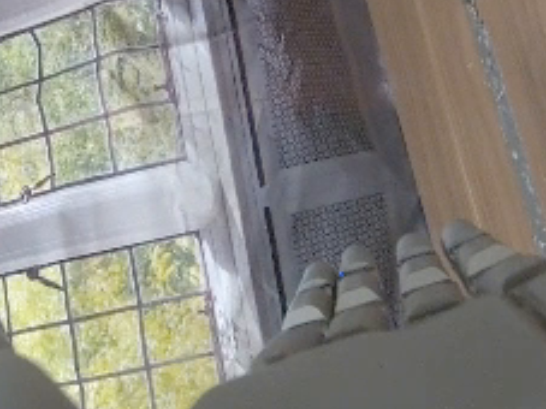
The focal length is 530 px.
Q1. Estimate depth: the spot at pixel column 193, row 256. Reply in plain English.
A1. From the lens, the spot at pixel column 193, row 256 is about 20.3 inches away.

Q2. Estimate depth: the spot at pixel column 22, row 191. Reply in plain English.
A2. From the lens, the spot at pixel column 22, row 191 is about 21.2 inches away.

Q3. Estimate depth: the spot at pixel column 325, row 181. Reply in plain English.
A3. From the lens, the spot at pixel column 325, row 181 is about 20.6 inches away.

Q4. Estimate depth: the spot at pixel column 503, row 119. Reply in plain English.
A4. From the lens, the spot at pixel column 503, row 119 is about 11.7 inches away.

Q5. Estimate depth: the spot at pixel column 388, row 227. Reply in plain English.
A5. From the lens, the spot at pixel column 388, row 227 is about 20.8 inches away.

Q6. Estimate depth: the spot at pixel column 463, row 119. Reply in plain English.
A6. From the lens, the spot at pixel column 463, row 119 is about 14.1 inches away.

